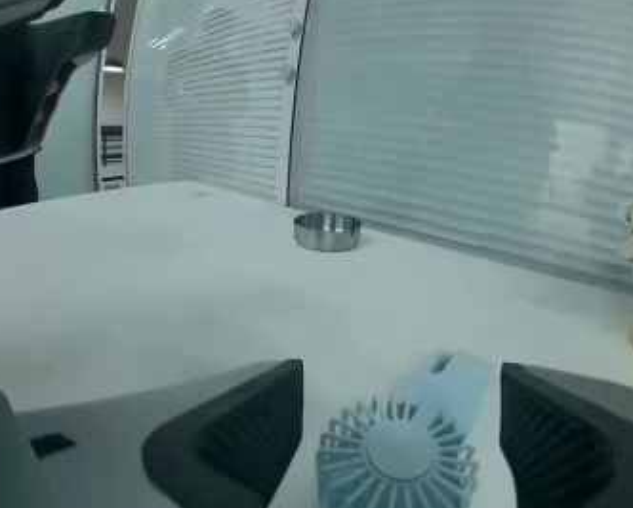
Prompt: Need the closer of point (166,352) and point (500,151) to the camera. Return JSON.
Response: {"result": "point (166,352)"}

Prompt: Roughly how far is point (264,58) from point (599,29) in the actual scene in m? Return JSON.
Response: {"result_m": 0.658}

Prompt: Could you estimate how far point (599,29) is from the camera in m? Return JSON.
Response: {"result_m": 0.197}

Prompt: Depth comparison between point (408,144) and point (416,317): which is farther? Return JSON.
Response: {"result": "point (408,144)"}

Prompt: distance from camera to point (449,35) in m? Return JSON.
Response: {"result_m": 0.344}

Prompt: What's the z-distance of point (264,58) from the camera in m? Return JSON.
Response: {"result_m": 0.593}

